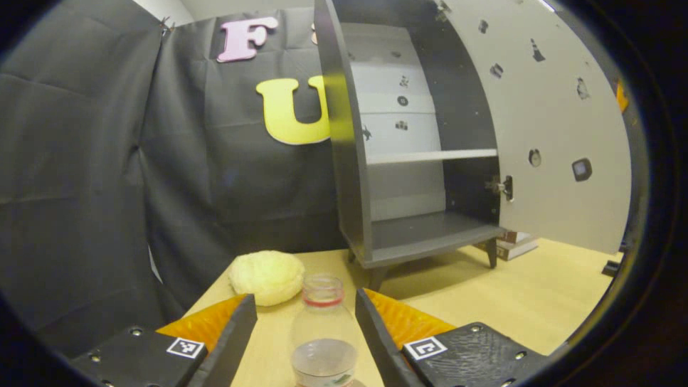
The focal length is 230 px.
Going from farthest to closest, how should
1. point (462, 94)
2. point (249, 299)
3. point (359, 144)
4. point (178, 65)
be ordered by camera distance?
point (178, 65)
point (462, 94)
point (359, 144)
point (249, 299)

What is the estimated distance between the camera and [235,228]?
78.5 centimetres

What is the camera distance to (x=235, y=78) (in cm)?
74.7

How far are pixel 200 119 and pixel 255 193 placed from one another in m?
0.41

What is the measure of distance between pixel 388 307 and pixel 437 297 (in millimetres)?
443

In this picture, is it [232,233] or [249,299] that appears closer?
[249,299]

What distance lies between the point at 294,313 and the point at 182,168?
711 mm

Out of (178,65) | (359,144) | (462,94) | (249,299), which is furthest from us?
(178,65)

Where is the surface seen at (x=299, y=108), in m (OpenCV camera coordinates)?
(-0.163, -0.370, 0.801)

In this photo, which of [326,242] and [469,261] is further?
[326,242]

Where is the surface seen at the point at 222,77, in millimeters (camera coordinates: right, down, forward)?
(-487, -552, 732)

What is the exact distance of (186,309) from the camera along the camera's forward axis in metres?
0.74

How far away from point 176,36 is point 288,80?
742 mm

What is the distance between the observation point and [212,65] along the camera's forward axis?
716 mm

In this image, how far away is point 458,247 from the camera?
1.523 feet

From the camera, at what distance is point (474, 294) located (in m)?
0.43

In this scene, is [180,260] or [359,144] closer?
[359,144]

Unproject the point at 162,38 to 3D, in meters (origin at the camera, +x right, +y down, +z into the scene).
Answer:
(-0.884, -0.922, 0.604)

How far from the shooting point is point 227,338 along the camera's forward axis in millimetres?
80

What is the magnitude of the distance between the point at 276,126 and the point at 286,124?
0.126ft

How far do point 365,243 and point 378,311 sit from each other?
1.067 feet

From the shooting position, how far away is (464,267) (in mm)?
573

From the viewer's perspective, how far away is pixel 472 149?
1.933ft
